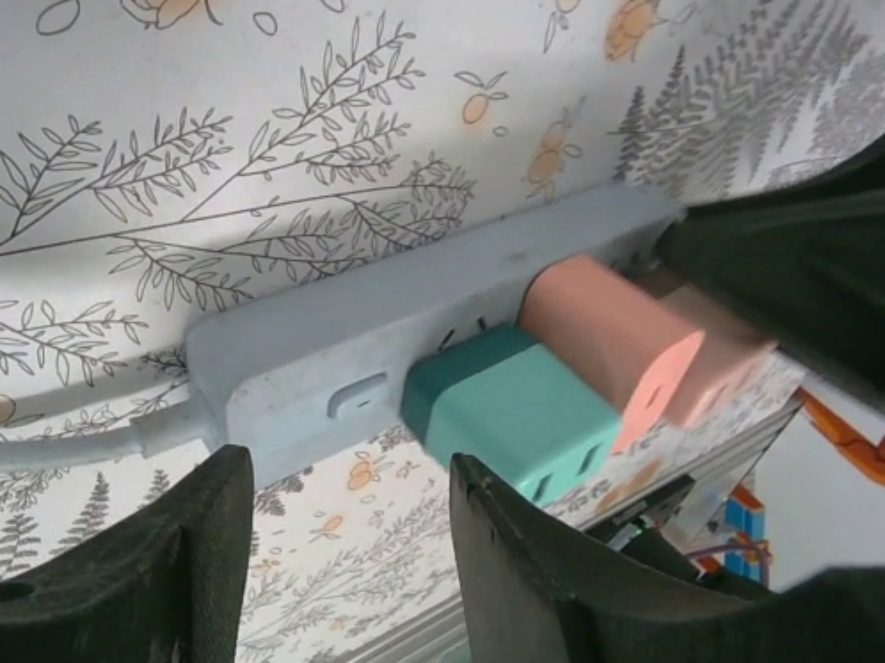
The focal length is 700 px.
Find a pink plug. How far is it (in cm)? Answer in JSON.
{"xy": [635, 347], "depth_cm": 18.2}
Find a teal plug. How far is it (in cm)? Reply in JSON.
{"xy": [519, 416], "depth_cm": 18.3}
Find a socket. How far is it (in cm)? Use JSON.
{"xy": [350, 347], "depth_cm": 17.4}
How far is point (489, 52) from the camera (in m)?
0.175
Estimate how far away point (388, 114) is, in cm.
16.9
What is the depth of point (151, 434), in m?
0.177
